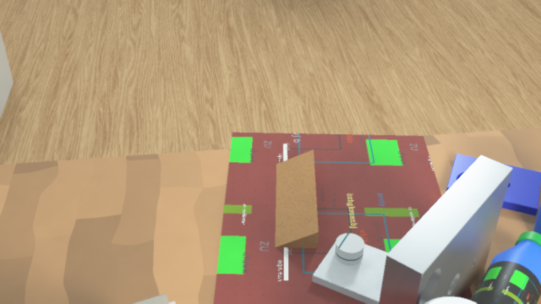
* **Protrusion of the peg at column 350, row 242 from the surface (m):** 0.02
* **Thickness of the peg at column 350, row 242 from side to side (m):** 0.03
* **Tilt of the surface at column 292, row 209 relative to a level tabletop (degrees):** 27
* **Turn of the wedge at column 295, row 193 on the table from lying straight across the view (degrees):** 89
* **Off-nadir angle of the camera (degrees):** 54
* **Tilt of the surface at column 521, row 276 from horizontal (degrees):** 14
